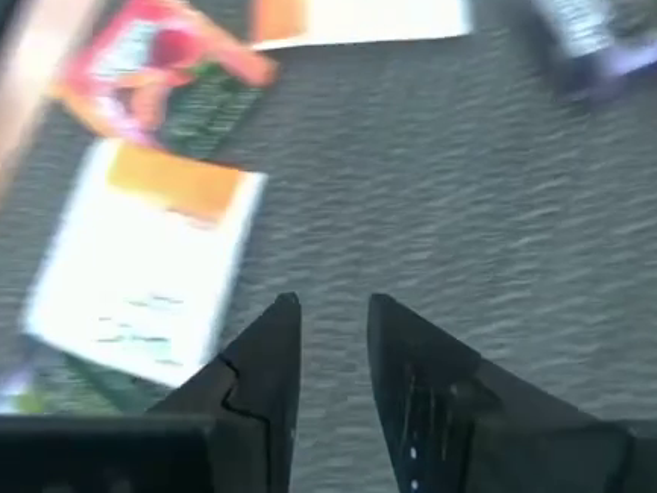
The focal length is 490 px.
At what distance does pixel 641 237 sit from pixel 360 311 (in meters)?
0.09

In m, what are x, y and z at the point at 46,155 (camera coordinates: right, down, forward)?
(-0.116, -0.037, 0.192)

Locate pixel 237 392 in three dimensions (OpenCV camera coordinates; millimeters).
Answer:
(-12, 19, 65)

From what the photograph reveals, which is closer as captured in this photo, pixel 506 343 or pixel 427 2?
pixel 506 343

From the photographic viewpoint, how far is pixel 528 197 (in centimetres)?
17.2

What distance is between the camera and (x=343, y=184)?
7.00 inches

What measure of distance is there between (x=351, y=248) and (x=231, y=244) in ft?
0.14

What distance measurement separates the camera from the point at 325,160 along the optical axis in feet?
0.59

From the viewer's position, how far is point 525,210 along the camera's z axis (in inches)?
6.72

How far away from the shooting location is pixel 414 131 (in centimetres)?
18.2

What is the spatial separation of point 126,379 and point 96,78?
0.13 meters

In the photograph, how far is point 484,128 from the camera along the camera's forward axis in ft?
0.59

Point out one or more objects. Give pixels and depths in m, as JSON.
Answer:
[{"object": "white sachet", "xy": [150, 264], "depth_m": 0.169}]

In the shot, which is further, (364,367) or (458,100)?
(458,100)

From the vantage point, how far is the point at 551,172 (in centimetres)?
17.4

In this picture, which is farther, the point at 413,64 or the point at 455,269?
the point at 413,64

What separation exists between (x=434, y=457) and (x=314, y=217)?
109mm

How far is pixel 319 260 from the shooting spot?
170 millimetres
